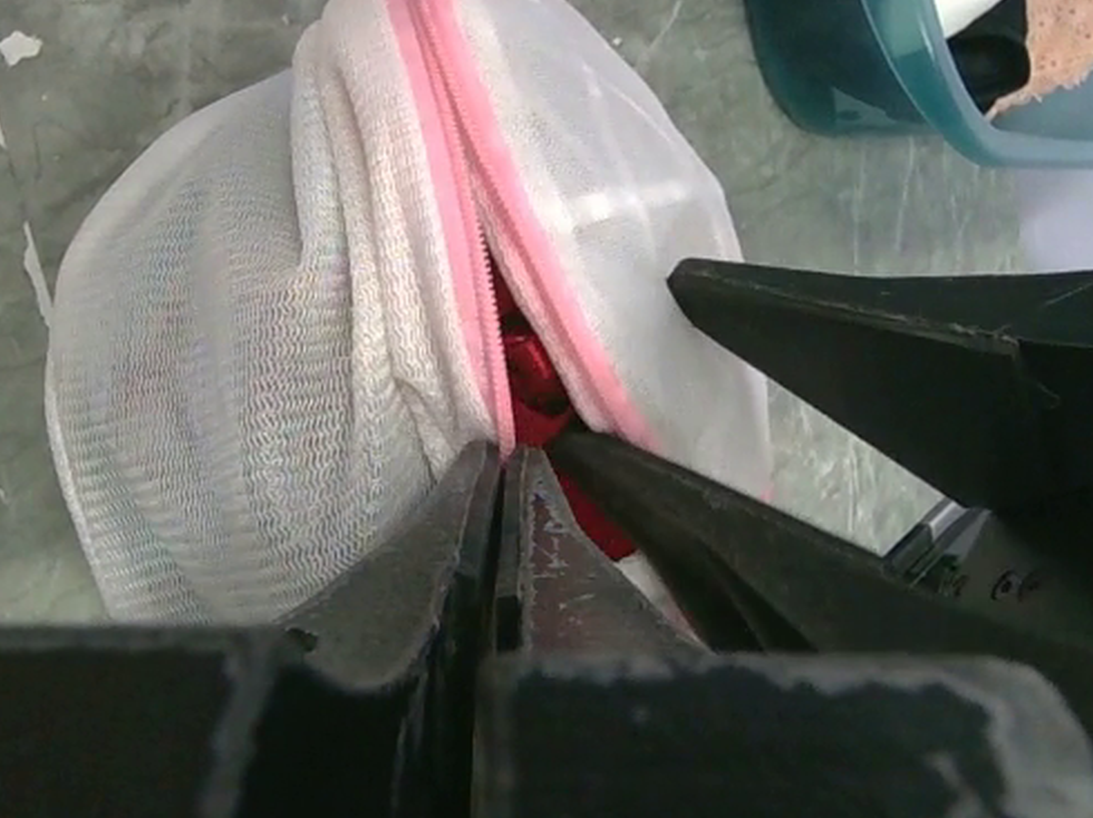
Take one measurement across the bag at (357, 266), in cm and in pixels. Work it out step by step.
True size ~ 13.4 cm
Endpoints: (51, 347), (711, 174)
Size in pixels = sqrt((711 - 51)**2 + (347 - 174)**2) = 682 px
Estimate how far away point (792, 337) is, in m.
0.170
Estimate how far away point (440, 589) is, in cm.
8.8
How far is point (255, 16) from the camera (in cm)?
24.2
